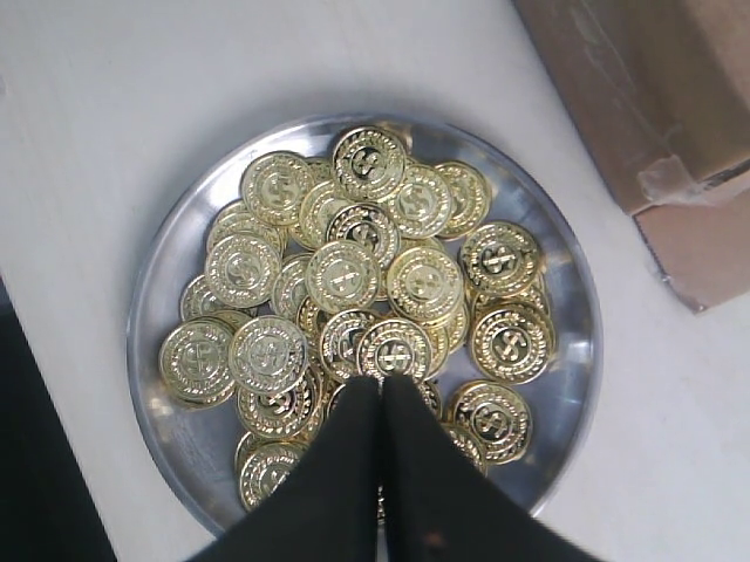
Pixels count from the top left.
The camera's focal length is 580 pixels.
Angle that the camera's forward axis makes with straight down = 4°
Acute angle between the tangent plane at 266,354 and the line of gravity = 83°
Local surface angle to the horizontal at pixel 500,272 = 4°
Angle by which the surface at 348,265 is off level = 3°
